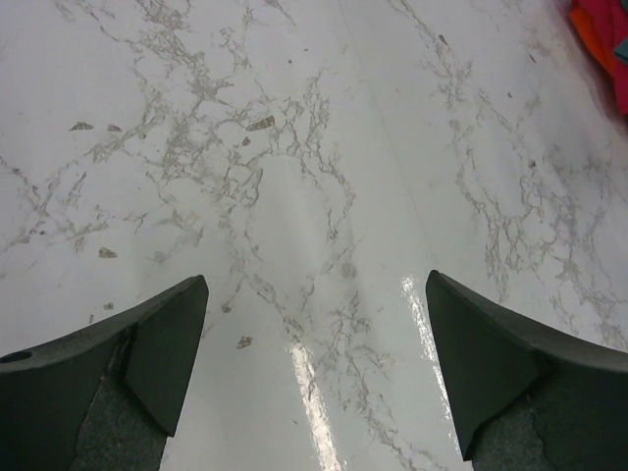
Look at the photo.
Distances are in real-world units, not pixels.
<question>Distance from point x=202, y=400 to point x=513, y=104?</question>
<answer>41.7 cm</answer>
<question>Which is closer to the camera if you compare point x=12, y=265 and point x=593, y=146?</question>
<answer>point x=12, y=265</answer>
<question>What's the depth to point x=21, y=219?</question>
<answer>23.3 cm</answer>
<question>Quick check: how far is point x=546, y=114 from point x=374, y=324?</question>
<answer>32.9 cm</answer>
